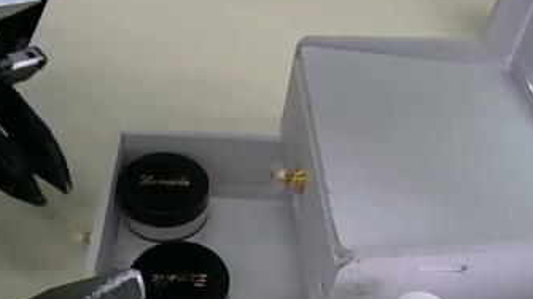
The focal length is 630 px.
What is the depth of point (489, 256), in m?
0.260
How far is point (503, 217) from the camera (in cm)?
27.9
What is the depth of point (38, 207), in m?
0.389
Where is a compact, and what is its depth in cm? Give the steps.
Pixel: (163, 188)
Endpoints: (118, 197), (207, 197)
Size in the image = 207 − 118 = 89 px
Real size ≈ 5.0 cm
Depth = focal length × real size / size in the image = 630 × 5.0 / 89 = 35.4 cm
